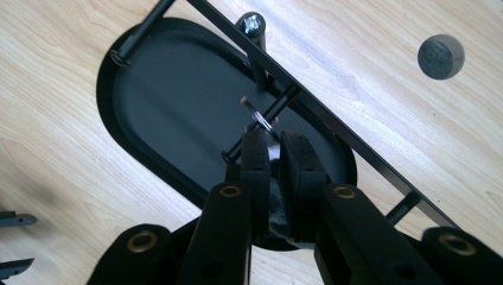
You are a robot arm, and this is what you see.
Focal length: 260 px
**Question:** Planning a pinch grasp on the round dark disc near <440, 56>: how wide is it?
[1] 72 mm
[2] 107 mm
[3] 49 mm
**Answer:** 3

